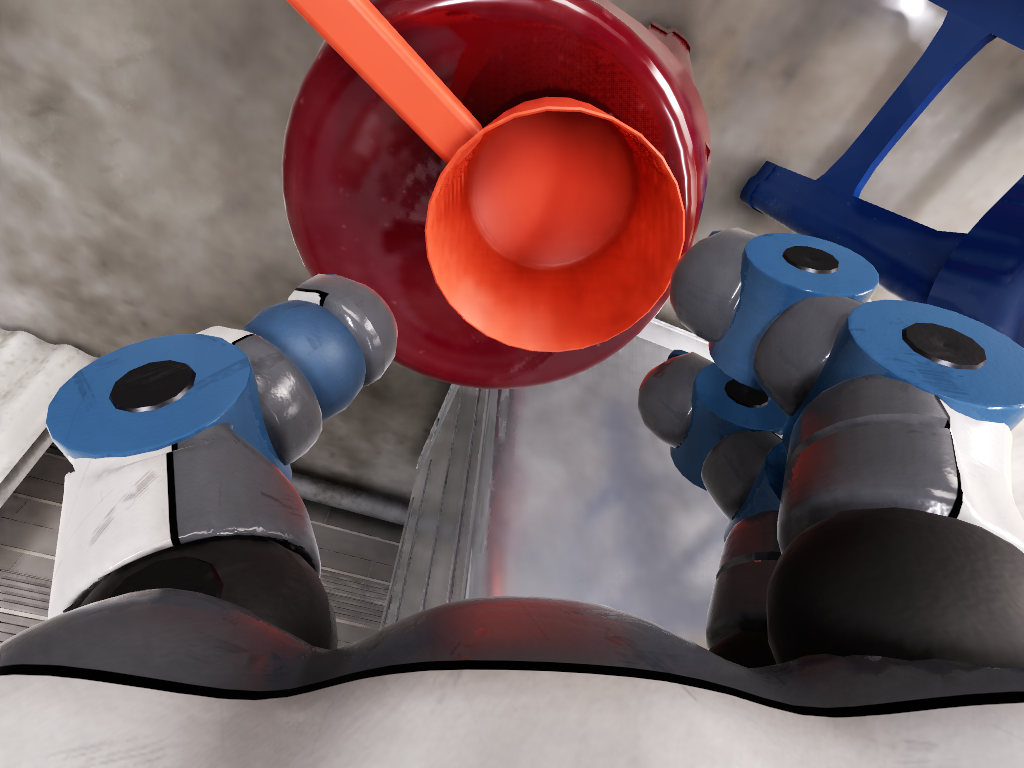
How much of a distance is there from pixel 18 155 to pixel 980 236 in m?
1.20

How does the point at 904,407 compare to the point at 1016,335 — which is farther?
the point at 1016,335

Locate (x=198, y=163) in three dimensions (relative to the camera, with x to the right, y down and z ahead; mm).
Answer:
(-468, -329, 766)

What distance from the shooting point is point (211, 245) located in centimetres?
85.1

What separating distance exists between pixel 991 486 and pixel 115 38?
95.4 cm

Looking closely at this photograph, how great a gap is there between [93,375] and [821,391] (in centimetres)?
10.8

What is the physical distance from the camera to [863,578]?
0.04m

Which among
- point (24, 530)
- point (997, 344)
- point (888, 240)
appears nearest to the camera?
point (997, 344)

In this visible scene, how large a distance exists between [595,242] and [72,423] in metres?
0.35

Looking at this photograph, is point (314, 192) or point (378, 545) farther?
point (378, 545)

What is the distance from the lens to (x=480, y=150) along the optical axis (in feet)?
1.11

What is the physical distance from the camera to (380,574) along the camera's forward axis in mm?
1165

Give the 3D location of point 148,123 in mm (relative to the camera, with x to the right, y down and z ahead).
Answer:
(-519, -372, 733)

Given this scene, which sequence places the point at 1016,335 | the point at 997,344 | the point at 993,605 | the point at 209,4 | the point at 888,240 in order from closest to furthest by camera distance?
the point at 993,605 < the point at 997,344 < the point at 1016,335 < the point at 888,240 < the point at 209,4

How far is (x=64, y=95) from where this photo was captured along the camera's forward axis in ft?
2.34

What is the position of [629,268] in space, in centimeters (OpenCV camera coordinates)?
(7.8, -7.7, 34.2)

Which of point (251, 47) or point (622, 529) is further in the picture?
point (251, 47)

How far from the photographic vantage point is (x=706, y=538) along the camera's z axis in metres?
0.53

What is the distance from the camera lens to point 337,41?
23.4 centimetres

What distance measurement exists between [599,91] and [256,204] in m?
0.67

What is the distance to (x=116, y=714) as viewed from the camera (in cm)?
3.6

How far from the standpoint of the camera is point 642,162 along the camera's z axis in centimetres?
31.1

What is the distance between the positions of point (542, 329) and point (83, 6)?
774mm
